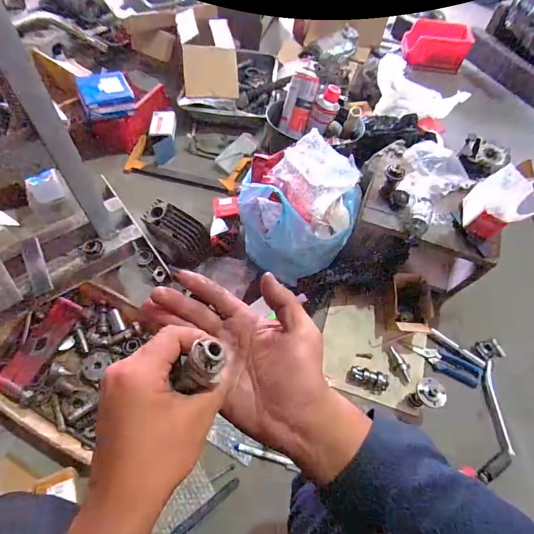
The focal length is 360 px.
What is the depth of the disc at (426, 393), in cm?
71.7
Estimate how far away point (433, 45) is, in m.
1.351
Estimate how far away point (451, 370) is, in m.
0.793
